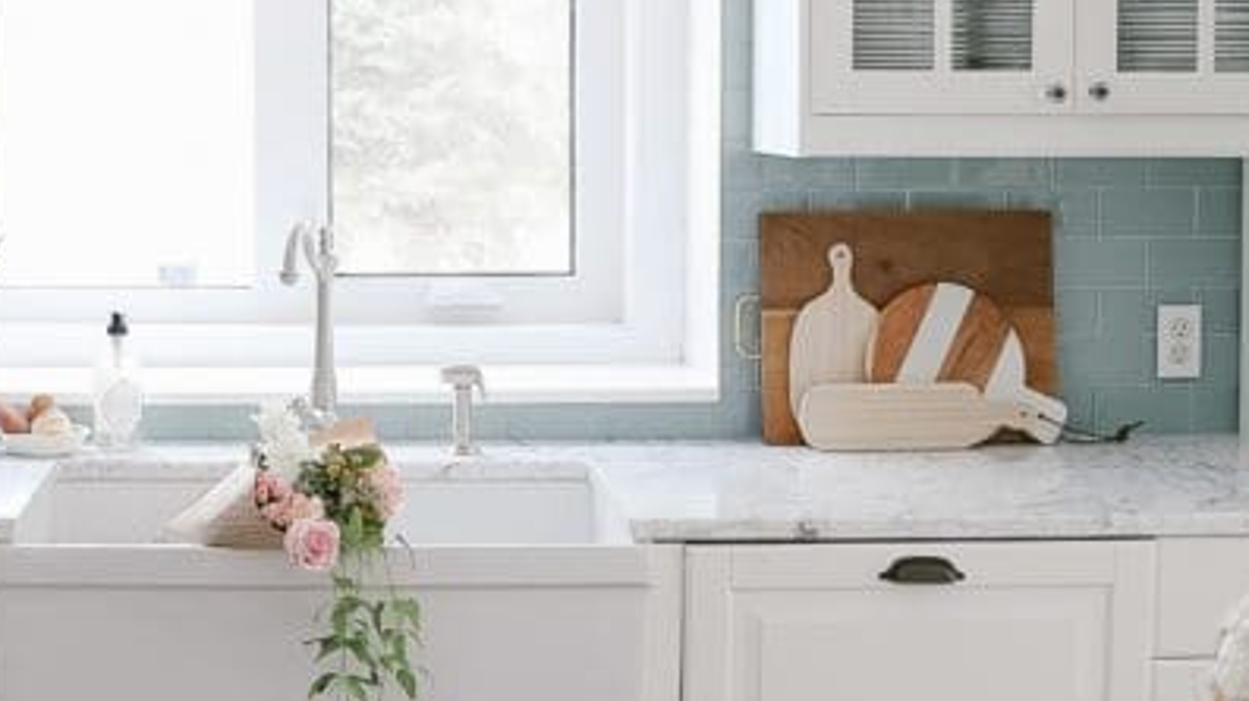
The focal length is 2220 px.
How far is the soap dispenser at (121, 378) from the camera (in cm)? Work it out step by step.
Edges: (118, 309), (118, 448)
Physical size ≈ 20.1 cm
Size in pixels = 448 - 309 = 139 px
Distance = focal length · physical size / size in pixels = 2220 · 20.1 / 139 = 321.0 cm
